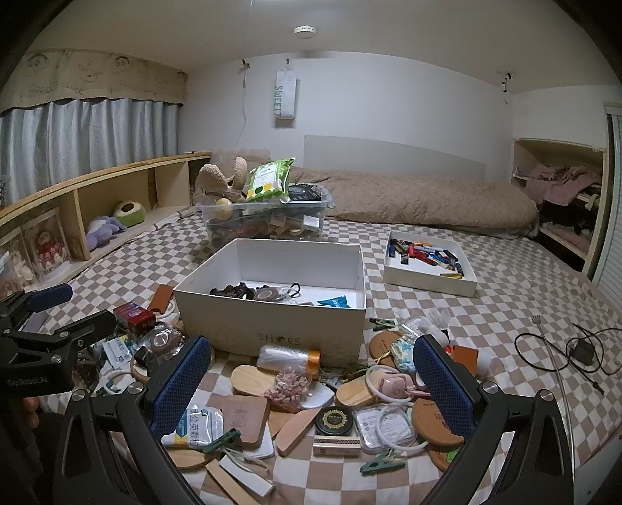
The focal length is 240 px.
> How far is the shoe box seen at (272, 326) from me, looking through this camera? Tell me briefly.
Maybe 34.1 cm.
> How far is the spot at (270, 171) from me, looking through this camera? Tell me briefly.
Maybe 61.8 cm.
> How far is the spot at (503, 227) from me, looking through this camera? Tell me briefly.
Maybe 94.0 cm.
